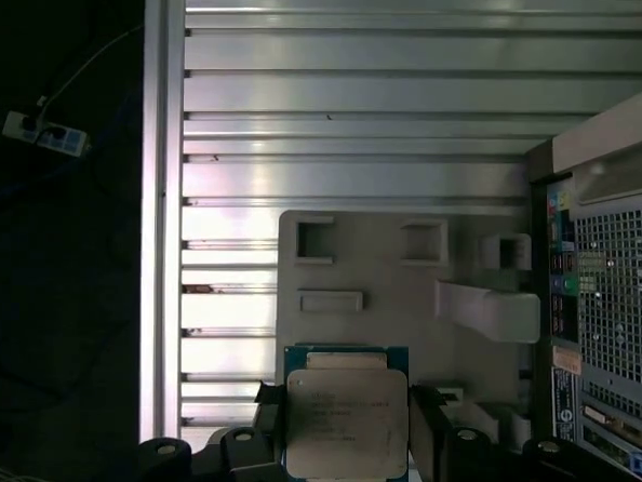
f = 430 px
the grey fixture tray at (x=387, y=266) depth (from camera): 38.3 cm
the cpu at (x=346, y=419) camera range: 15.0 cm
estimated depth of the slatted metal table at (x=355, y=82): 39.6 cm
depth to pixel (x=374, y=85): 39.6 cm
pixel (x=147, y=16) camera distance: 39.5 cm
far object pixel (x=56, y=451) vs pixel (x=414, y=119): pixel (x=56, y=451)
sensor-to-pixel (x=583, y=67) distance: 39.8 cm
